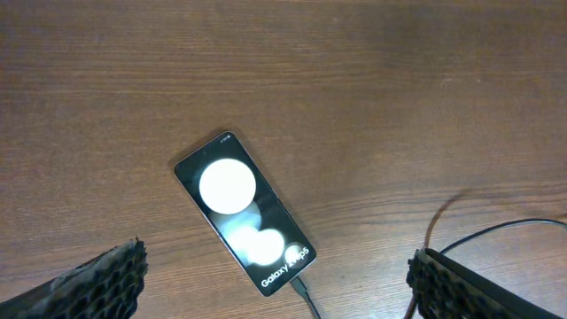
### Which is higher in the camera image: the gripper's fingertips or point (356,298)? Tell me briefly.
The gripper's fingertips are higher in the camera image.

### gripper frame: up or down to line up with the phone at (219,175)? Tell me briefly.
Go down.

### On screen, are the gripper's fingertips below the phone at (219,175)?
Yes.

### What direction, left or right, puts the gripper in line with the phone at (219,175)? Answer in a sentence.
Horizontally, the phone at (219,175) is offset from the gripper to the left.

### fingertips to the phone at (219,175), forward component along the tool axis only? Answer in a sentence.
In the gripper's forward direction, the gap from the tips to the phone at (219,175) measures 18.3 cm.

